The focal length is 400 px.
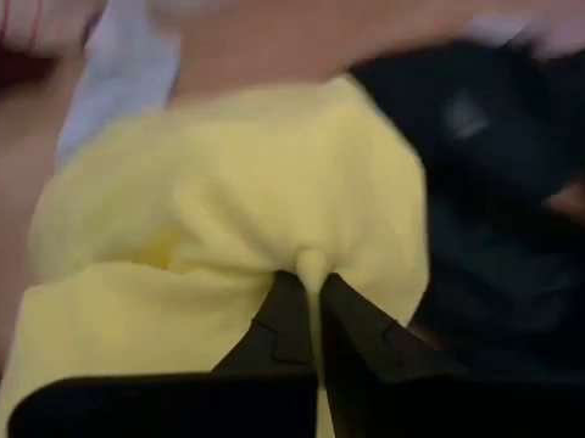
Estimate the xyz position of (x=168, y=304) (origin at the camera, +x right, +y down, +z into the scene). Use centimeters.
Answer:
(-3.2, 2.2, 10.0)

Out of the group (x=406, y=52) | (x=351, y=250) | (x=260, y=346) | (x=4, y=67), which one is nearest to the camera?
(x=260, y=346)

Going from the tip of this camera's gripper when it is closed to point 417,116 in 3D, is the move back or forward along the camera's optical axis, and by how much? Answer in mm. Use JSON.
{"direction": "forward", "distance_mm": 239}

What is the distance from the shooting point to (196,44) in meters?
0.350

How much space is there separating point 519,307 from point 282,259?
327 mm

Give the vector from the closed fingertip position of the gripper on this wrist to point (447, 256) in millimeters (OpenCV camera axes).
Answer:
(123, 11, 223)

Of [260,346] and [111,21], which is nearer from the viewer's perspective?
[260,346]

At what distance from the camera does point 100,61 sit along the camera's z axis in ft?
1.067

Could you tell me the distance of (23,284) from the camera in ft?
1.012

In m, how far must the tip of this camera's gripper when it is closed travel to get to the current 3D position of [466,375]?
0.072

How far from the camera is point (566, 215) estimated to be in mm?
387

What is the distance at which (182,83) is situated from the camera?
1.134 ft

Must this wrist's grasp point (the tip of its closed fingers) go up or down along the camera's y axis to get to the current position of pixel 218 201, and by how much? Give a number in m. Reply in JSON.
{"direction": "up", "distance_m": 0.025}

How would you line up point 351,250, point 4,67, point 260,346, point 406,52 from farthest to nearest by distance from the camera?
point 406,52
point 4,67
point 351,250
point 260,346

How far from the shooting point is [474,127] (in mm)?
352

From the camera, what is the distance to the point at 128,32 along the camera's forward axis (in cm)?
32.3

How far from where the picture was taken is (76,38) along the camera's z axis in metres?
0.323

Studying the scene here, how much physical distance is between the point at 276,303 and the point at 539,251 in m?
0.356

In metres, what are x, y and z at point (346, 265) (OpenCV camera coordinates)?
(0.014, 0.013, 0.107)

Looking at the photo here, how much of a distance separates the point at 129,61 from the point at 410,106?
0.244 meters

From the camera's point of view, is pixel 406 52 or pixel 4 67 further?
pixel 406 52

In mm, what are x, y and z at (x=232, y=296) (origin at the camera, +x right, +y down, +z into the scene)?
(-16, 20, 101)

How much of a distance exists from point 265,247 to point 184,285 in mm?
23

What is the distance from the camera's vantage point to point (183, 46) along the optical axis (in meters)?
0.348

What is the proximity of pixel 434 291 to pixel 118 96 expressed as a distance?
0.311 meters

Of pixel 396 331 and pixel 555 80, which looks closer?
pixel 396 331

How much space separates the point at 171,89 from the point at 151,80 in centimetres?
2.0
